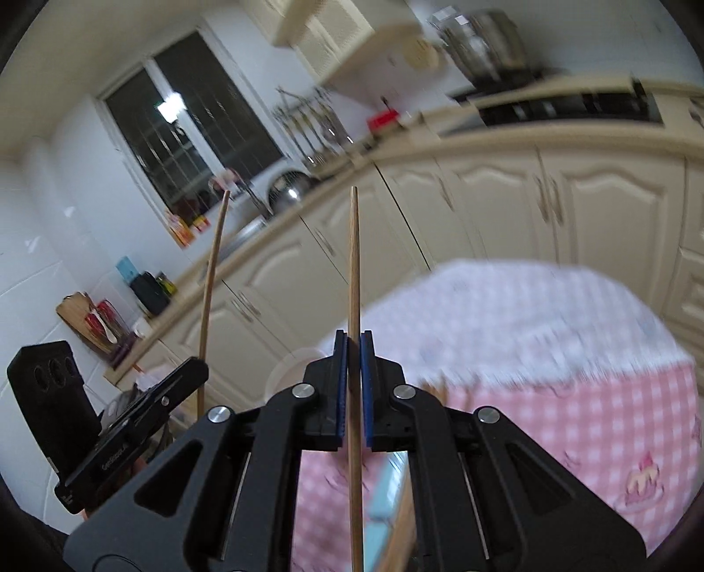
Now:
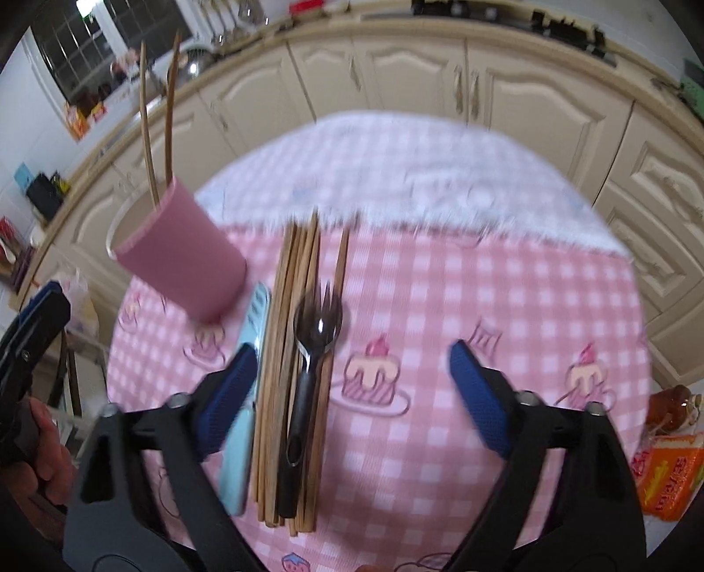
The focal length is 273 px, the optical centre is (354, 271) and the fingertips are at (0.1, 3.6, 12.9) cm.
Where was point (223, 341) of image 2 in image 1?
[365, 475]
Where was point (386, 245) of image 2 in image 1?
[500, 402]
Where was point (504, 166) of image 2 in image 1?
[590, 306]
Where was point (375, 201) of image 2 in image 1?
[490, 364]
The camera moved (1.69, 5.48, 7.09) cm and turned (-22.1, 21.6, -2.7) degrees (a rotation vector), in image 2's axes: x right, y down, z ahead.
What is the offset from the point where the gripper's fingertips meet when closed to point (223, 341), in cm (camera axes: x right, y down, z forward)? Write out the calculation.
In image 1: (365, 475)
Lens distortion: too large to triangulate
Estimated depth ≈ 20.5 cm
Right of the camera ≈ -11.1 cm
Down from the camera ≈ 6.0 cm
From the fingertips = (right, down, depth) - fingertips = (-11.1, 6.0, 20.5) - (0.1, 3.6, 12.9) = (-11.2, 2.4, 7.6) cm
Would the fingertips close on that exact spot? no
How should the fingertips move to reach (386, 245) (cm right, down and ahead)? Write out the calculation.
In image 1: (500, 402)
Lens distortion: too large to triangulate
Estimated depth ≈ 21.6 cm
Right of the camera = (x - centre x) * depth / focal length = (386 - 354) * 21.6 / 273 = 2.5 cm
Down from the camera = (y - centre y) * depth / focal length = (245 - 271) * 21.6 / 273 = -2.1 cm
From the fingertips = (right, down, depth) - fingertips = (2.5, -2.1, 21.6) - (0.1, 3.6, 12.9) = (2.4, -5.7, 8.7) cm
Would the fingertips close on that exact spot? no
